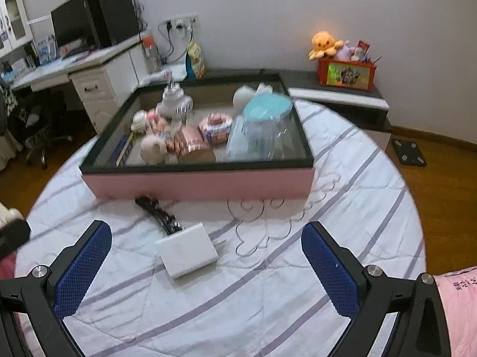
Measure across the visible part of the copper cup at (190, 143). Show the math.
Real size ≈ 4.4 cm
Edges: (174, 144), (208, 143)
Apparent size = √((208 − 174)² + (144 − 143)²) = 34 px
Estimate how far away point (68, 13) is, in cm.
122.8
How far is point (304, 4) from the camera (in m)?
0.985
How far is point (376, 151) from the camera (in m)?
0.269
